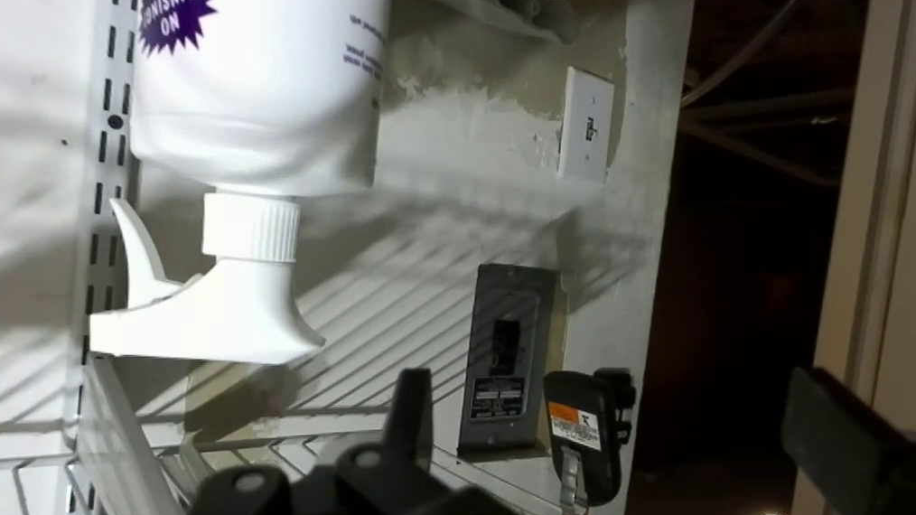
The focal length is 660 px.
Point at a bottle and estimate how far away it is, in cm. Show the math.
Pixel: (261, 47)
Edges: (131, 147), (371, 183)
Size in the image = √((371 − 131)² + (183 − 147)²) = 243 px
Real size ≈ 7.6 cm
Depth = focal length × real size / size in the image = 660 × 7.6 / 243 = 20.6 cm
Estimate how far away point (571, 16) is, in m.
0.556
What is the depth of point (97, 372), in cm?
38.6
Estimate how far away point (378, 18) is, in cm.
21.9
